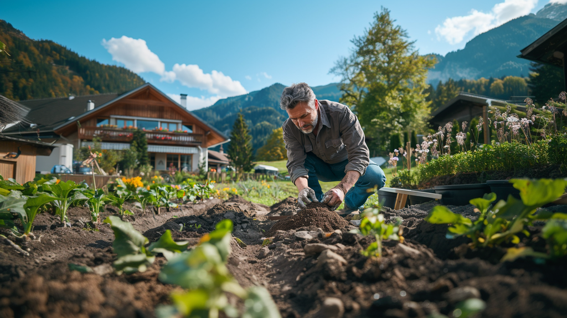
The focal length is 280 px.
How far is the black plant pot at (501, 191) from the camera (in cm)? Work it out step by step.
Edges: (486, 181), (520, 199)
Real span ≈ 30.4 cm
Span in the image = √((520 - 486)² + (199 - 181)²) = 38 px
Distance from the camera = focal length × real span / span in the image = 280 × 30.4 / 38 = 224.0 cm
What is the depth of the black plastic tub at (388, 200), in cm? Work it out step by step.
Edges: (377, 192), (396, 196)
Real span ≈ 25.4 cm
Span in the image = √((396 - 377)² + (196 - 192)²) = 19 px
Distance from the camera = focal length × real span / span in the image = 280 × 25.4 / 19 = 374.3 cm
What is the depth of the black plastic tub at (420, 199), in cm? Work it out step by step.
Edges: (408, 197), (435, 193)
Real span ≈ 31.1 cm
Span in the image = √((435 - 408)² + (197 - 193)²) = 27 px
Distance from the camera = focal length × real span / span in the image = 280 × 31.1 / 27 = 322.5 cm
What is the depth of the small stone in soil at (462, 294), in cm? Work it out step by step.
Edges: (445, 297), (478, 290)
Real span ≈ 7.8 cm
Span in the image = √((478 - 445)² + (297 - 290)²) = 34 px
Distance from the camera = focal length × real span / span in the image = 280 × 7.8 / 34 = 64.2 cm
